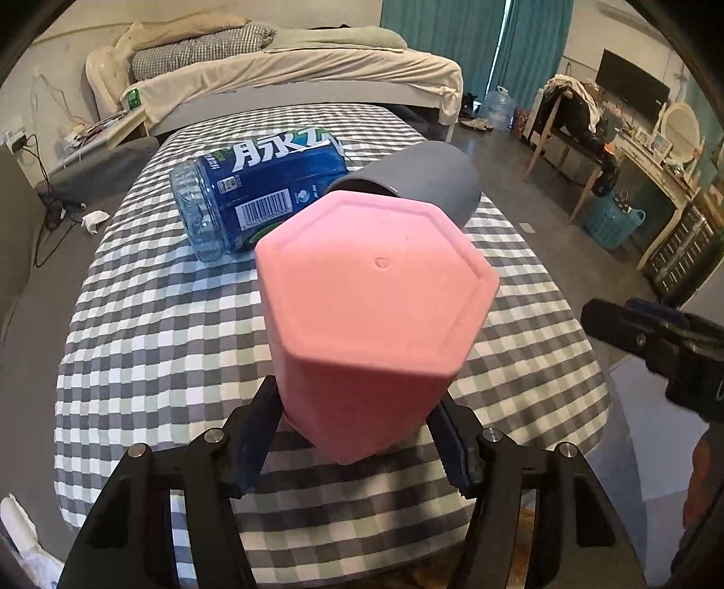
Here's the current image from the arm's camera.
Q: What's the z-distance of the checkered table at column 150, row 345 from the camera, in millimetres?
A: 134
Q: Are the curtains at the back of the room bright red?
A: No, they are teal.
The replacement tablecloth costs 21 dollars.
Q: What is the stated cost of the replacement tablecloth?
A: 21 dollars
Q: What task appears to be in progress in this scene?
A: A gripper appears to be picking up or moving an object above a table.
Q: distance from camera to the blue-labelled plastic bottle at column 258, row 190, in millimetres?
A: 142
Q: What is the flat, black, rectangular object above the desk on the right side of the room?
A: A monitor or television screen
